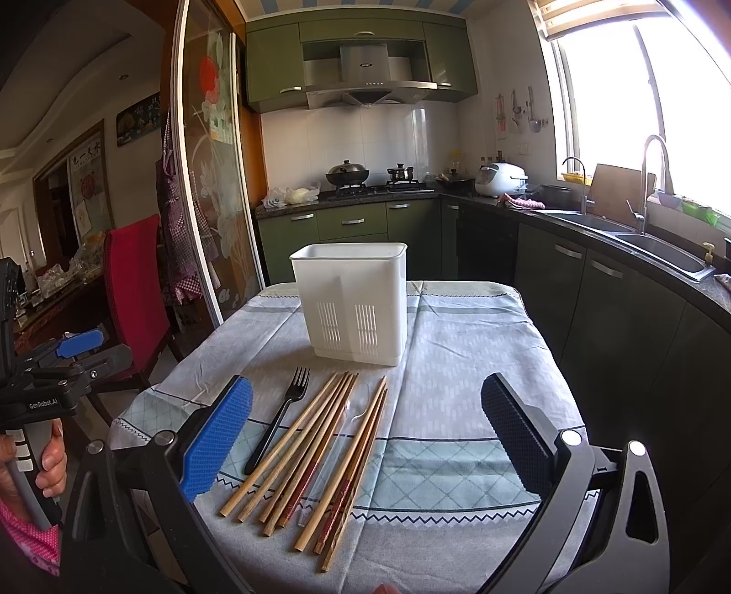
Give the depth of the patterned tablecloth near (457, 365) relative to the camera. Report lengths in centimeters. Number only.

36.4

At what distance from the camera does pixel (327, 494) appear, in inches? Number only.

8.3

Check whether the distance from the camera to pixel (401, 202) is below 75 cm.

Nope

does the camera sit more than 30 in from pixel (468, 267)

Yep

